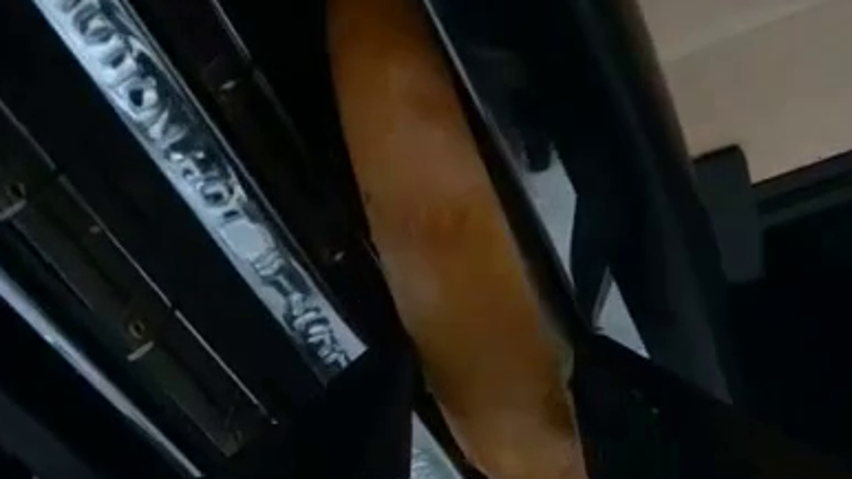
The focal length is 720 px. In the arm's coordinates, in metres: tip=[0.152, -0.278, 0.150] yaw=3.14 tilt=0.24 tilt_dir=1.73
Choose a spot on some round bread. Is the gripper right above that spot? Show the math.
Round bread: pixel (444, 261)
Spot straight below the gripper: (503, 369)
Error right in the image ≈ -0.008 m
Error up in the image ≈ 0.019 m
Image right, in the arm's axes = (cos(yaw), sin(yaw)) = (cos(3.14), sin(3.14)) = (-1.000, 0.002)
Image up, in the arm's axes = (-sin(yaw), cos(yaw)) = (-0.002, -1.000)
Move = error right × image right + error up × image up = -0.008 × (-1.000, 0.002) + 0.019 × (-0.002, -1.000) = (0.008, -0.019) m
Target = tip + move = (0.152, -0.278) + (0.008, -0.019) = (0.160, -0.297) m
Distance to move = √(0.008² + (-0.019)²) = 0.021 m
Lined up (within 0.02 m)? 0.021 ≥ 0.02, so no
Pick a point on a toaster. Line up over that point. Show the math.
Toaster: pixel (58, 129)
Spot straight below the gripper: (503, 369)
Error right in the image ≈ -0.064 m
Error up in the image ≈ 0.034 m
Image right, in the arm's axes = (cos(yaw), sin(yaw)) = (cos(3.14), sin(3.14)) = (-1.000, 0.002)
Image up, in the arm's axes = (-sin(yaw), cos(yaw)) = (-0.002, -1.000)
Move = error right × image right + error up × image up = -0.064 × (-1.000, 0.002) + 0.034 × (-0.002, -1.000) = (0.064, -0.034) m
Target = tip + move = (0.152, -0.278) + (0.064, -0.034) = (0.216, -0.312) m
Distance to move = √(0.064² + (-0.034)²) = 0.072 m
Lined up to begin with (within 0.02 m)? 0.072 ≥ 0.02, so no
